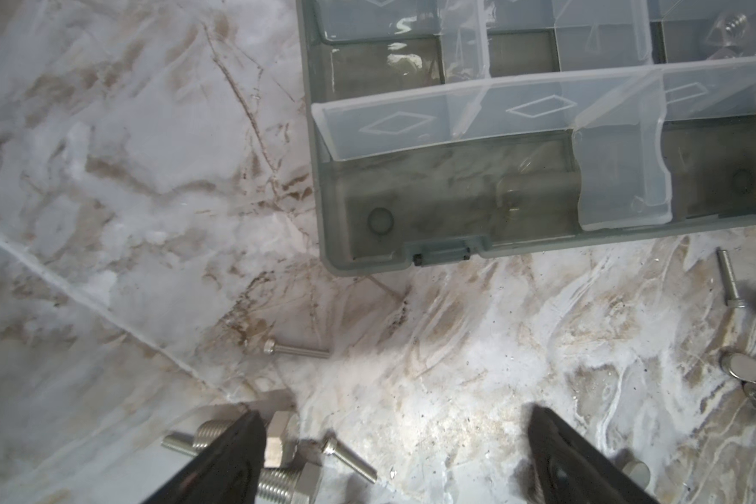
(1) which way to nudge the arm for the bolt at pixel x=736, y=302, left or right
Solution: Right.
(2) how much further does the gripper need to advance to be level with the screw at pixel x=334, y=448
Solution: ~4.1 cm.
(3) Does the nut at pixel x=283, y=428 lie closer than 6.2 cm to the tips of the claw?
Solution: No.
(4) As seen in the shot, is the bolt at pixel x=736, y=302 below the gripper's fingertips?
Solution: No.
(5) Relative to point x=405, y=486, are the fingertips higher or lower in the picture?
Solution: Higher.
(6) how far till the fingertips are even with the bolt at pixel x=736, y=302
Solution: ~8.9 cm.
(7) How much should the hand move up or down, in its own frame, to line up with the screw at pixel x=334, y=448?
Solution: 7.1 cm down.
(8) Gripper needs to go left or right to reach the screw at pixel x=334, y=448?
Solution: Left.
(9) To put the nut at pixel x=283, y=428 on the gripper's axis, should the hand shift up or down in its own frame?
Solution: Down.
